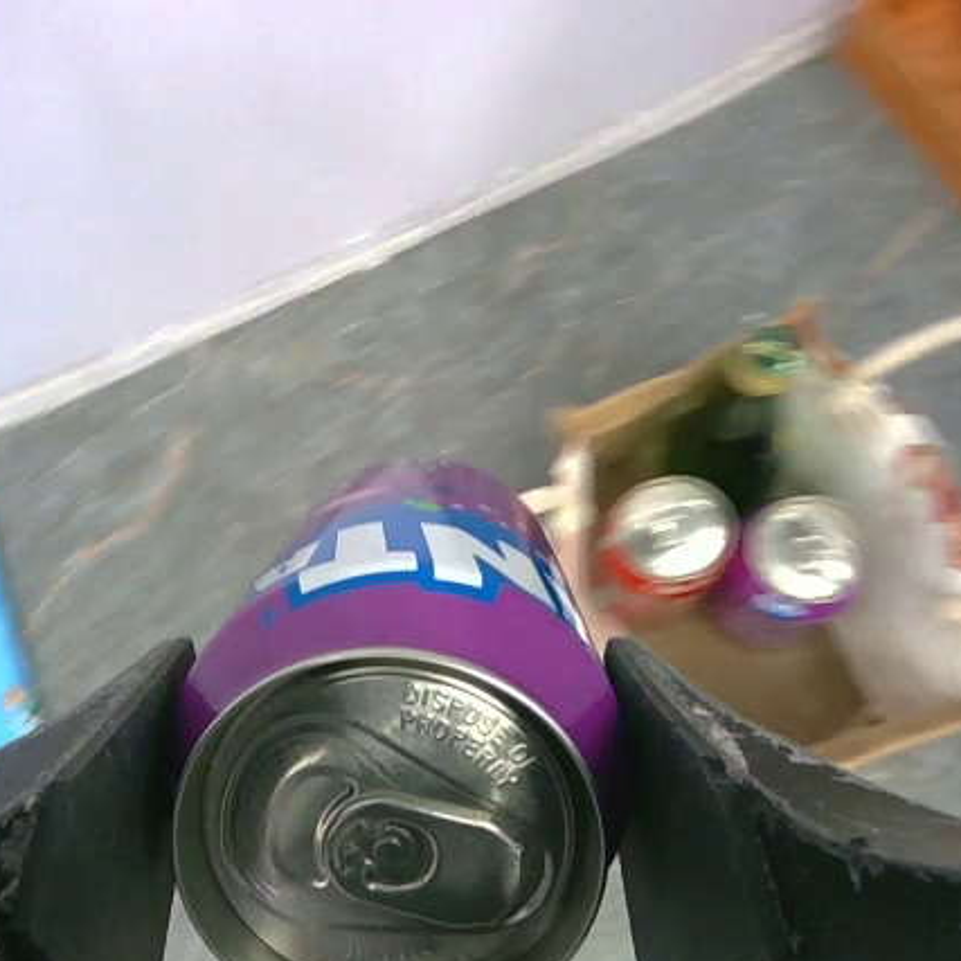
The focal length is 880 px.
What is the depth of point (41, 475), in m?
0.627
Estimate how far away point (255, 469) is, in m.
0.605
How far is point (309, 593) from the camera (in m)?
0.115
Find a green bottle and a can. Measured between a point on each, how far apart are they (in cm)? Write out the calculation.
Green bottle: pixel (723, 439), depth ~ 44.3 cm
Can: pixel (403, 793), depth ~ 10.7 cm
Gap in the image plane ~ 17.7 cm
Depth gap = 44.3 - 10.7 = 33.6 cm
Total distance = sqrt(gap in the image plane**2 + depth gap**2) = sqrt(17.7**2 + 33.6**2) = 38.0 cm
